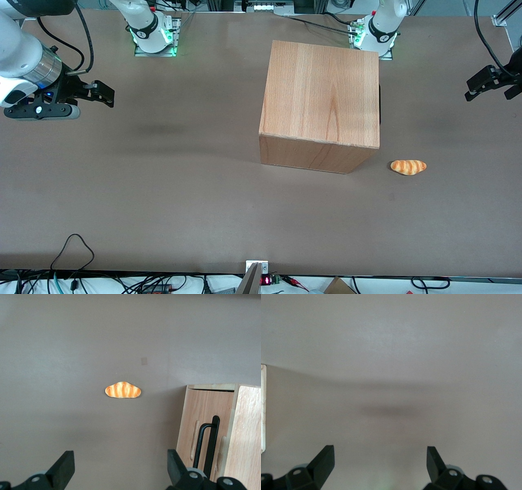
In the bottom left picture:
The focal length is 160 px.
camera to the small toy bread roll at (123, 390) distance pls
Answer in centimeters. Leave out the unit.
59.2
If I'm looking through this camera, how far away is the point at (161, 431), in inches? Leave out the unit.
24.7
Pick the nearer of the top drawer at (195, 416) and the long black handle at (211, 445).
long black handle
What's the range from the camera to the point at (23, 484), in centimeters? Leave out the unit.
10.1
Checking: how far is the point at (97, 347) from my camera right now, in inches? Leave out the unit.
24.5
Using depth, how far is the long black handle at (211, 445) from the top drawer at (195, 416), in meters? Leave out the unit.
0.139
